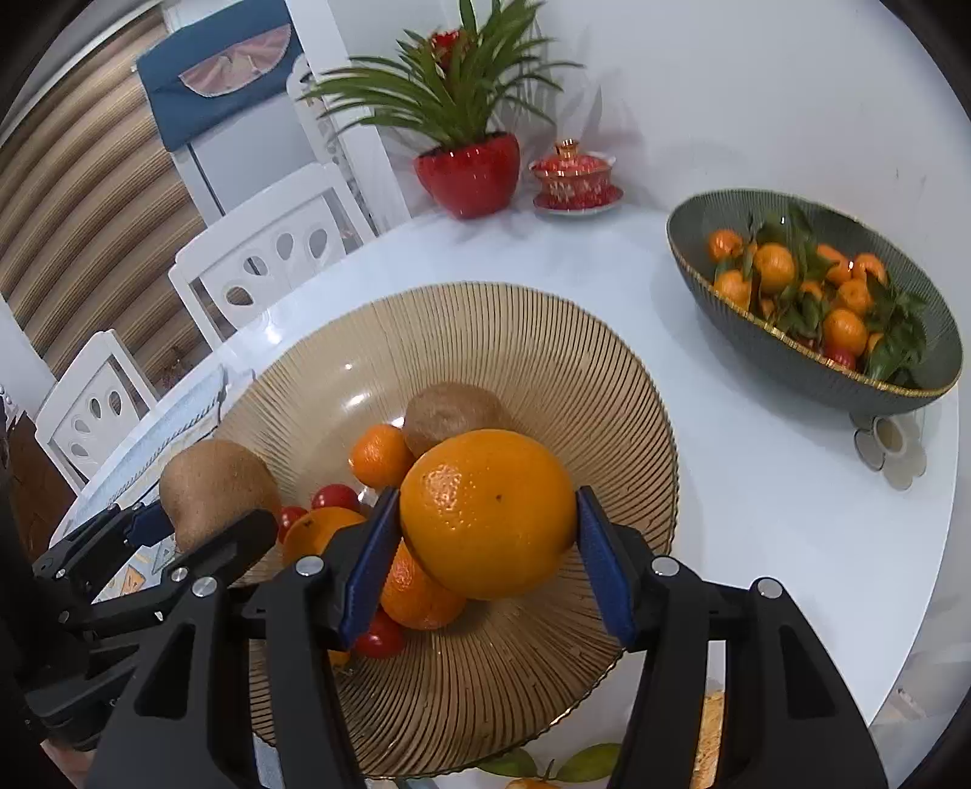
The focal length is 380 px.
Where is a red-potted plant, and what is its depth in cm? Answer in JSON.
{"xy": [446, 83], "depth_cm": 34.1}
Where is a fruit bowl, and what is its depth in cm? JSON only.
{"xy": [470, 689], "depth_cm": 12.3}
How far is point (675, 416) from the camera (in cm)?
21.7
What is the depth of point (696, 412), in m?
0.21
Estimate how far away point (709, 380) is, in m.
0.23
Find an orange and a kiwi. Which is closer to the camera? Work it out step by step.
Orange: pixel (487, 502), depth ≈ 9.8 cm
Kiwi: pixel (213, 480), depth ≈ 12.2 cm
Comparison: 9.8 < 12.2
Answer: orange
